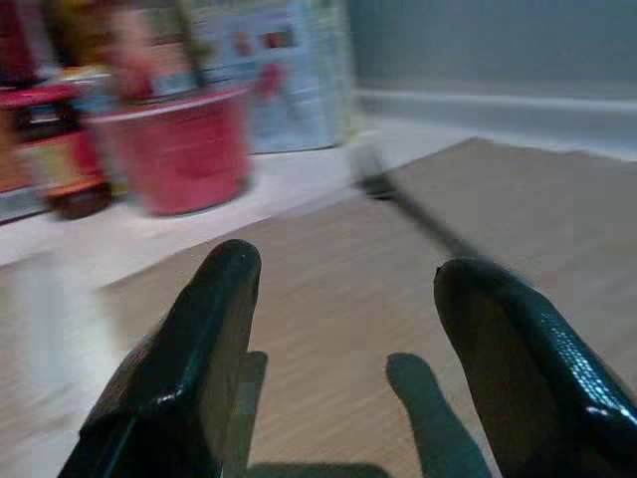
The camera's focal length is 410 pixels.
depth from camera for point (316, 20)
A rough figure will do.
371 millimetres
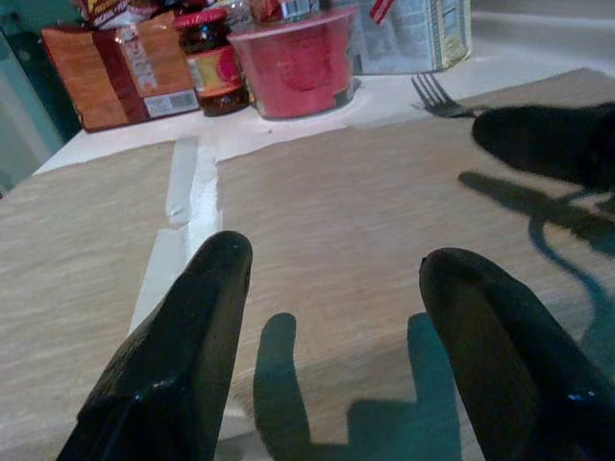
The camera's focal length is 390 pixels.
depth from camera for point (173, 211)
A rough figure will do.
264 millimetres
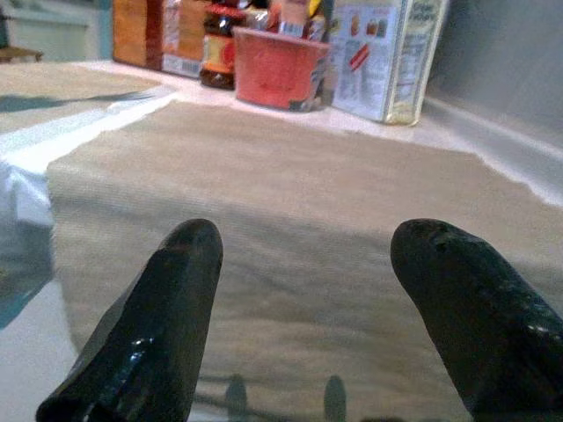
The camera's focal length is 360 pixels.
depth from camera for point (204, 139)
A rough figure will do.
267 millimetres
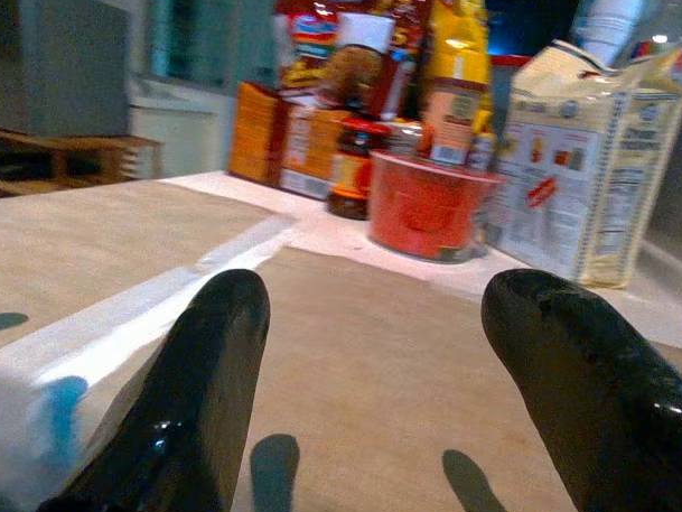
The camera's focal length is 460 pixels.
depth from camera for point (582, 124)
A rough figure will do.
393 millimetres
